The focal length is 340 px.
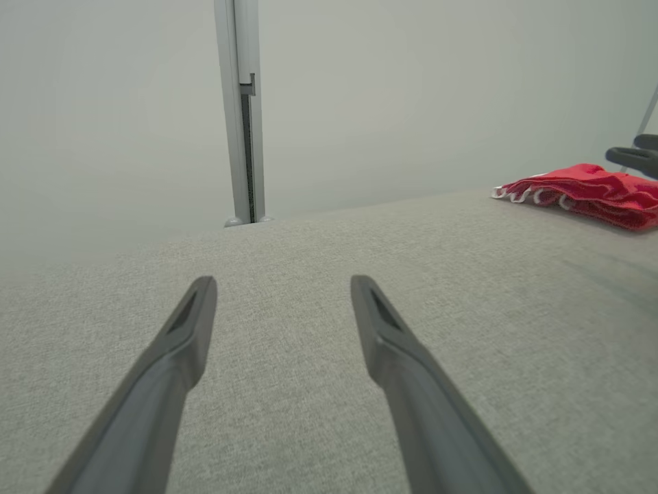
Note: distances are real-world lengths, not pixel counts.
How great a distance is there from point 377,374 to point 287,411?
0.324 feet

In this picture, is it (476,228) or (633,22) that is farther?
(633,22)

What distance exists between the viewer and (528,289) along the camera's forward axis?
0.870 feet

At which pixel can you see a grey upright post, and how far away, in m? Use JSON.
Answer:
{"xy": [242, 110], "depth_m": 0.608}

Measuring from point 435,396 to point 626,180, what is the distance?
429 millimetres

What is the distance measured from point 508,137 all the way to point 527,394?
802 mm

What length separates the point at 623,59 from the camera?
84.1 cm

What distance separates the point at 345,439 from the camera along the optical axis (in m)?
0.150

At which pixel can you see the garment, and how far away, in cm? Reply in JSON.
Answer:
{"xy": [606, 195], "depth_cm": 37.5}

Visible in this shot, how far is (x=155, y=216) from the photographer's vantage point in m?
0.617

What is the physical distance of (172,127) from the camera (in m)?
0.563

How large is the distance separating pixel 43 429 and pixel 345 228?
0.964 feet

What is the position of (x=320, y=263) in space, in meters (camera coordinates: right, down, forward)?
(-0.007, 0.014, 0.285)

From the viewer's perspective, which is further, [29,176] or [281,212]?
[281,212]

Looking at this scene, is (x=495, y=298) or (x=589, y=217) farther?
(x=589, y=217)

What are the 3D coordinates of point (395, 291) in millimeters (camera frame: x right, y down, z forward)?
(49, 33, 253)

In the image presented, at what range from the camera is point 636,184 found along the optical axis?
1.212ft

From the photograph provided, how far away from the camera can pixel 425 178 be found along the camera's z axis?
80.7 centimetres

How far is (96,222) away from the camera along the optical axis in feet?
1.887
